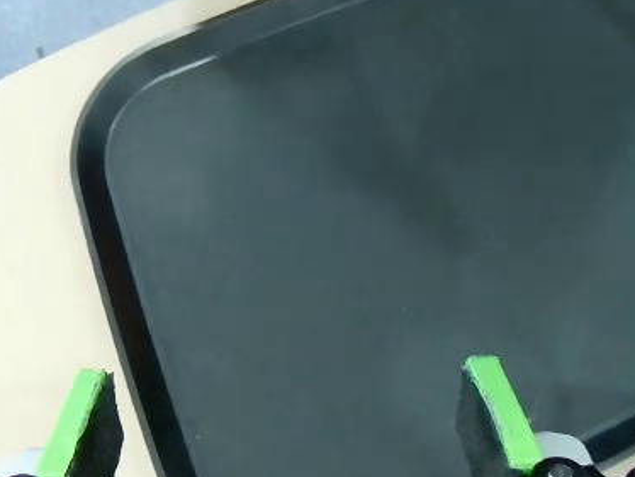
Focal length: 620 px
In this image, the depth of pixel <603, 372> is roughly 26 cm.
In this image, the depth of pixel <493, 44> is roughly 29 cm.
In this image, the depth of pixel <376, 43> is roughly 29 cm.
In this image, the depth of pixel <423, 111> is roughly 28 cm.
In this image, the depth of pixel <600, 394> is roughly 25 cm.
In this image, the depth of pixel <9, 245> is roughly 29 cm.
